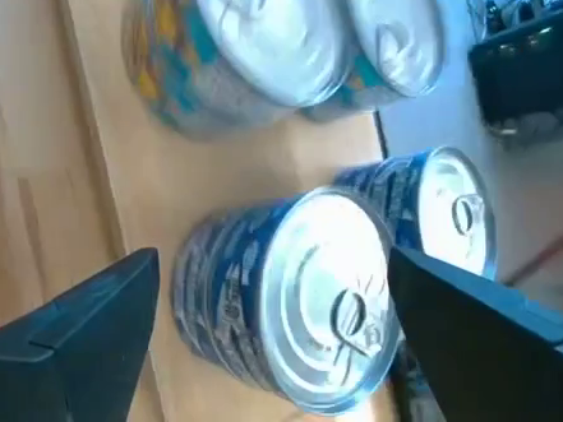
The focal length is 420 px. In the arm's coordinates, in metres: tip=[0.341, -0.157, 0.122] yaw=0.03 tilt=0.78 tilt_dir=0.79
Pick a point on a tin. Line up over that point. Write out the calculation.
Tin: pixel (285, 314)
Where the gripper would land: (110, 257)
Error right in the picture ~ 0.026 m
Error up in the picture ~ -0.019 m
Picture right, in the arm's axes = (cos(yaw), sin(yaw)) = (cos(0.03), sin(0.03)) = (1.000, 0.030)
Picture up, in the arm's axes = (-sin(yaw), cos(yaw)) = (-0.030, 1.000)
Move = error right * picture right + error up * picture up = 0.026 * (1.000, 0.030) + (-0.019) * (-0.030, 1.000) = (0.027, -0.018) m
New position = tip + move = (0.341, -0.157) + (0.027, -0.018) = (0.368, -0.175) m
Distance to move = sqrt(0.027**2 + (-0.018)**2) = 0.032 m
Lined up to begin with (within 0.02 m)? 0.032 >= 0.02, so no
